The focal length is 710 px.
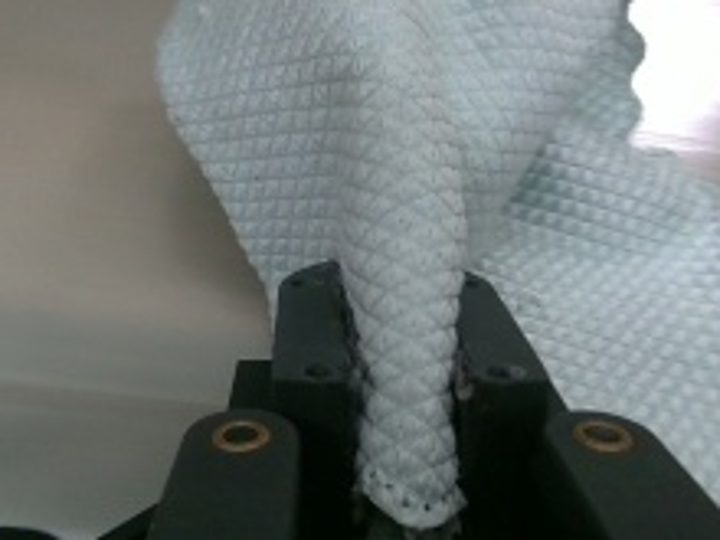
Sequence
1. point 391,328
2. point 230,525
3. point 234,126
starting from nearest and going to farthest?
point 230,525 < point 391,328 < point 234,126

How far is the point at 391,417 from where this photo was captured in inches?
3.15

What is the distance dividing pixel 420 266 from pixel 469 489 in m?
0.027

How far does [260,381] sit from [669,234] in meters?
0.137

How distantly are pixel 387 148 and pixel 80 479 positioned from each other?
119 mm

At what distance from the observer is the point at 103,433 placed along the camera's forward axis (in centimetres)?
16.8

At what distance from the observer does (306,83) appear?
10.8 cm

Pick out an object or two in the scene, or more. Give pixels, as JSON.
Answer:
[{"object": "pale quilted paper cloth", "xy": [450, 106]}]

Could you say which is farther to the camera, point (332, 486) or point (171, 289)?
point (171, 289)

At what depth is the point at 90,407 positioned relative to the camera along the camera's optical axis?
170 mm

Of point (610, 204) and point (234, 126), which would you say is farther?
point (610, 204)

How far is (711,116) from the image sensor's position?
0.216 metres

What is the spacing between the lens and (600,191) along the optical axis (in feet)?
0.600

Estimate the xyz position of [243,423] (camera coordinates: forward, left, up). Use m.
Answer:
(0.072, 0.012, -0.016)

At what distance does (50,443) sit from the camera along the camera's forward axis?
0.165 metres

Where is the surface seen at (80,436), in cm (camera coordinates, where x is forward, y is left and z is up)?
(16.7, 6.7, -4.0)

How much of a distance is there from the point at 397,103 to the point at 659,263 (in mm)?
119

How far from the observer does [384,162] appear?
92 millimetres
